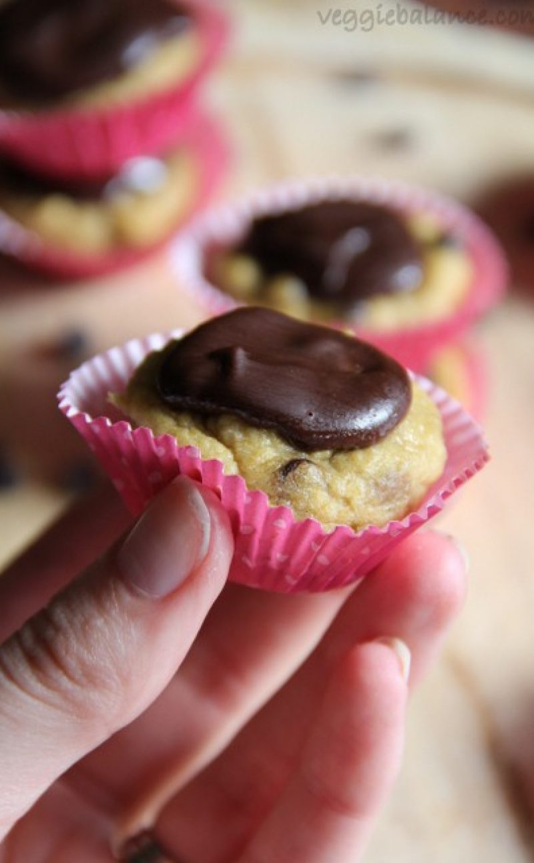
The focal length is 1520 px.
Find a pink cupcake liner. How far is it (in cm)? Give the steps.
Pixel: (251, 510)
Opposite edges: (61, 410), (416, 527)
Apparent size = √((416 - 61)² + (527 - 410)²) = 374 px
Actual size ≈ 4.8 cm
Distance from the camera = focal length · actual size / apparent size = 1520 · 4.8 / 374 = 19.5 cm
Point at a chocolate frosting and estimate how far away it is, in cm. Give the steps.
Pixel: (286, 380)
Opposite edges: (164, 356), (409, 404)
Apparent size = √((409 - 164)² + (404 - 356)²) = 250 px
Actual size ≈ 3.1 cm
Distance from the camera = focal length · actual size / apparent size = 1520 · 3.1 / 250 = 18.8 cm
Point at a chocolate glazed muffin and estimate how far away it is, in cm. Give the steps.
Pixel: (296, 414)
Opposite edges: (146, 360), (441, 468)
Apparent size = √((441 - 146)² + (468 - 360)²) = 314 px
Actual size ≈ 4.0 cm
Distance from the camera = focal length · actual size / apparent size = 1520 · 4.0 / 314 = 19.4 cm
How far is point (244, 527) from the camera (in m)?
0.189
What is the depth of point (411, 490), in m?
0.196
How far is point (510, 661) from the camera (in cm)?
24.4
